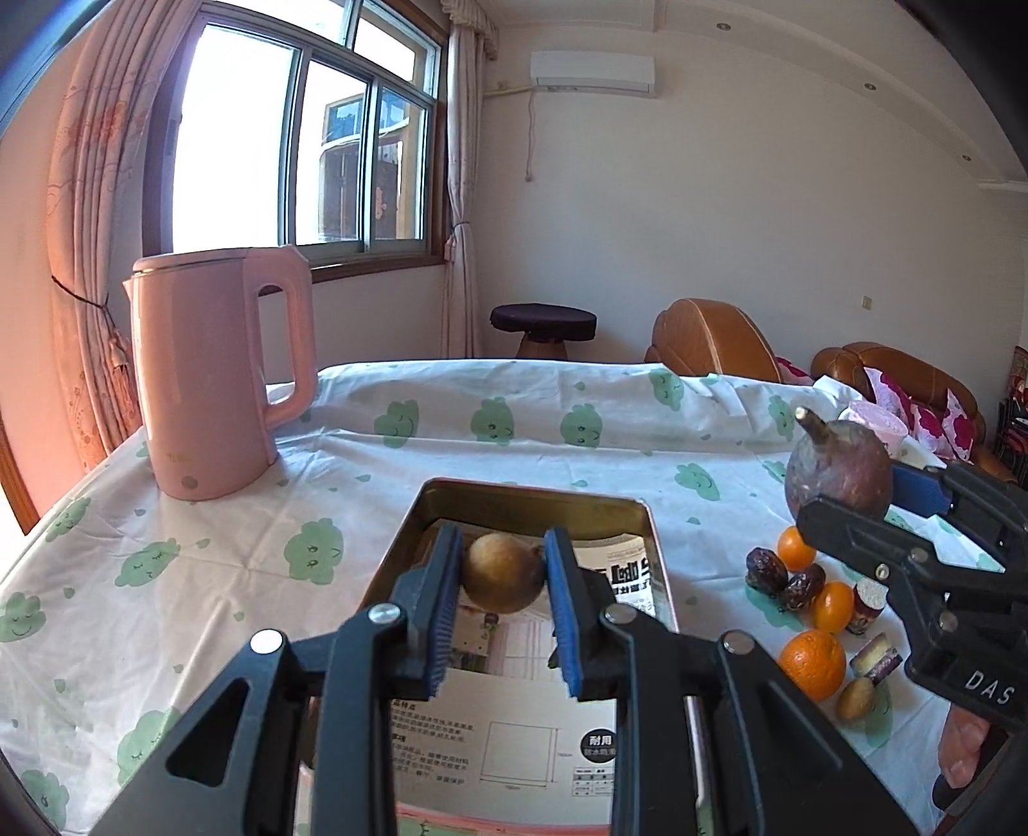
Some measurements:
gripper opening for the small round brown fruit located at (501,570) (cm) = 2.4
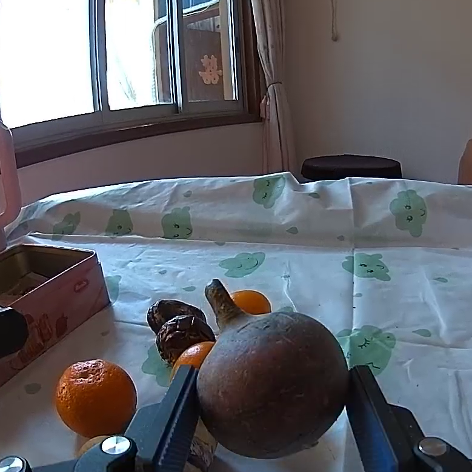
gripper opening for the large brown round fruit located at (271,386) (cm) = 4.3
